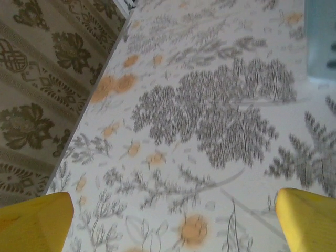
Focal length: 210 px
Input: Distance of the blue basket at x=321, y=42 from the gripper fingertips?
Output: 12.2 cm
